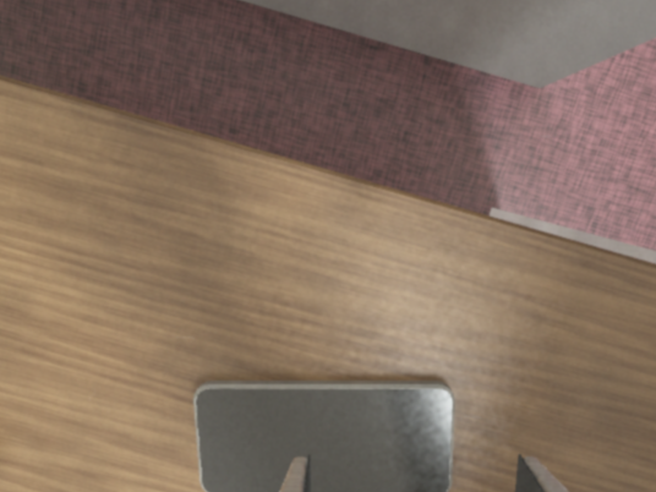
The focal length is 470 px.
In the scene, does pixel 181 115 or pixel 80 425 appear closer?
pixel 80 425

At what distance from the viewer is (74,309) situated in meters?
0.27

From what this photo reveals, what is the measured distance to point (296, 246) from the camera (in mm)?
257

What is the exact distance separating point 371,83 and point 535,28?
392 mm

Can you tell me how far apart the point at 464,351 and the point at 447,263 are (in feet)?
0.17

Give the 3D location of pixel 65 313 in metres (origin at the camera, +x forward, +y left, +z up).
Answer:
(0.271, 0.150, -0.039)

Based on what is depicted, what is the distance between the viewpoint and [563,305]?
0.26 meters

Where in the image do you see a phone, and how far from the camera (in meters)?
[331, 426], 0.264 meters

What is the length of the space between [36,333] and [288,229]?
16.0cm

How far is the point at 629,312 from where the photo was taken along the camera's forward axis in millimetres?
254

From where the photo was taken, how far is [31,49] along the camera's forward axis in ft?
3.52

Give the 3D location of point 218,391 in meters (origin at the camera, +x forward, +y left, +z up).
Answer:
(0.264, 0.062, -0.082)

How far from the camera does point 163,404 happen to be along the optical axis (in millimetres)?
277

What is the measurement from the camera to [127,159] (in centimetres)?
25.5

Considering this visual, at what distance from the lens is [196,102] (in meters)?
1.07

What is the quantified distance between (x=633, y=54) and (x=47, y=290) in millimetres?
1184
